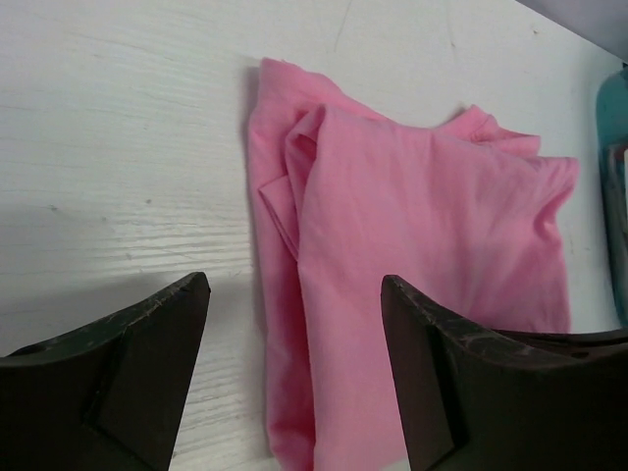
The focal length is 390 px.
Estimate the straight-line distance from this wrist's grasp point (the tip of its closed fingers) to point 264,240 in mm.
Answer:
56

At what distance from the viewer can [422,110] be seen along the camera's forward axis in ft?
0.911

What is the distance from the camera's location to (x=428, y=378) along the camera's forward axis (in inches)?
3.57

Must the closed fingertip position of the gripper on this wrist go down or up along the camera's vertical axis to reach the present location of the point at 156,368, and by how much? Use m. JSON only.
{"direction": "down", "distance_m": 0.018}

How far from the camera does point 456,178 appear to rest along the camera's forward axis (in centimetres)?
24.0

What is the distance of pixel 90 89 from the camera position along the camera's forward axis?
6.55 inches

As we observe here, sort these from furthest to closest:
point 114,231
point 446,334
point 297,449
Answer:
1. point 297,449
2. point 114,231
3. point 446,334

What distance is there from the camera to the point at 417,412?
100 millimetres

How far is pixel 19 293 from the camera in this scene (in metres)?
0.150

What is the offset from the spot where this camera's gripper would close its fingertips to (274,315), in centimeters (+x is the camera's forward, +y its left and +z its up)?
(5.0, 1.1, -2.3)

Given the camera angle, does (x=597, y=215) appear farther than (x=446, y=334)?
Yes

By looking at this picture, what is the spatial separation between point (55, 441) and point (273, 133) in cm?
16.1

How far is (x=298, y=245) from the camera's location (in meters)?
0.187

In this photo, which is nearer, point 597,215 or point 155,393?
point 155,393

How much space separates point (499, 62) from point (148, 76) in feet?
0.978

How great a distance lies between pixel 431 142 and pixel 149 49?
0.161 m

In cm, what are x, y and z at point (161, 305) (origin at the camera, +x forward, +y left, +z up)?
(10.8, 4.1, -1.9)

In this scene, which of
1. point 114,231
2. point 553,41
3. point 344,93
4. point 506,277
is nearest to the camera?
point 114,231

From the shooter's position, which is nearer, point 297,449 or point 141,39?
point 141,39

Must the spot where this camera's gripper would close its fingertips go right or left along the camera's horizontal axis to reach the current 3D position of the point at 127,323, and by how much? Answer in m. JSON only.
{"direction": "left", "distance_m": 0.039}

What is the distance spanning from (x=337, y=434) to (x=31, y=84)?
0.206 meters

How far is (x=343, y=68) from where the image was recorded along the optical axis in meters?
0.242

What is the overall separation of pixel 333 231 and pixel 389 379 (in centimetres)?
8.9

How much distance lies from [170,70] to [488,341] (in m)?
0.180

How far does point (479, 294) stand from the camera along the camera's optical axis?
0.267 metres

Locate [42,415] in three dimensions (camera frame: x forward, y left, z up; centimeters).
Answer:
(6.0, 4.2, -2.8)

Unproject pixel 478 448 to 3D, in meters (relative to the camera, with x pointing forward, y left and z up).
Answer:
(0.069, -0.031, -0.038)
